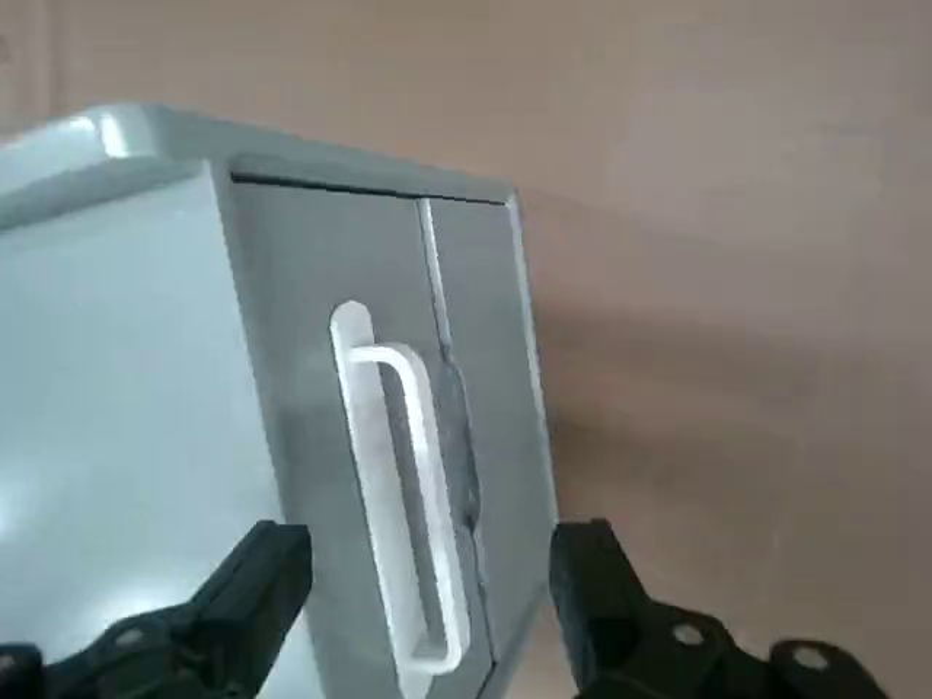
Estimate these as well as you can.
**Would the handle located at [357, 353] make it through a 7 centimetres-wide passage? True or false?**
True

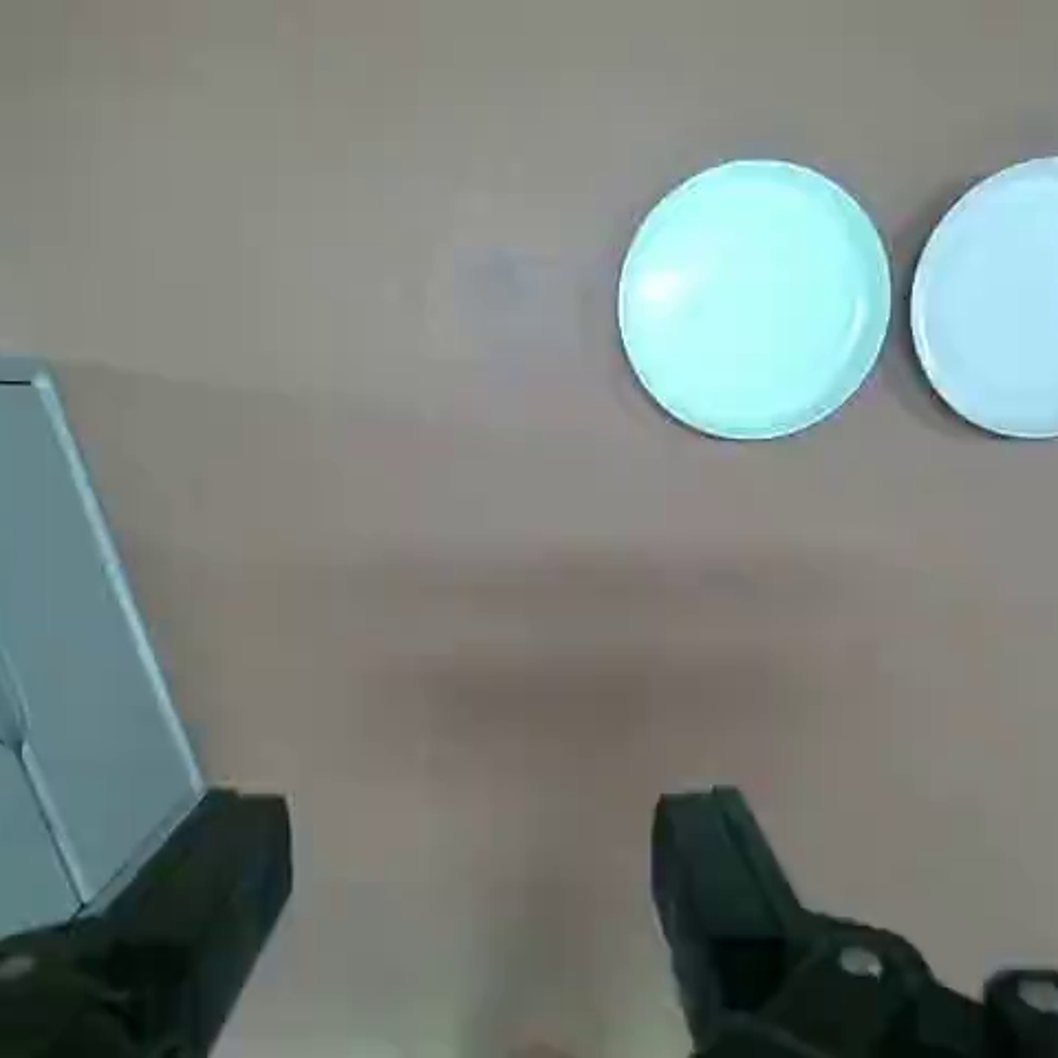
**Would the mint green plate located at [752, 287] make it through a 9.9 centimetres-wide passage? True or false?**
False

